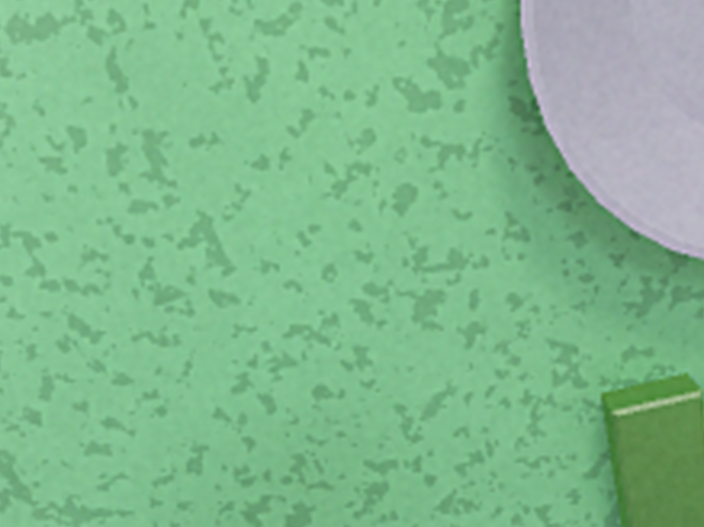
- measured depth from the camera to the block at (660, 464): 9.8 inches.
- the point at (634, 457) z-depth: 9.8 inches.
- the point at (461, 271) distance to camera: 9.6 inches.
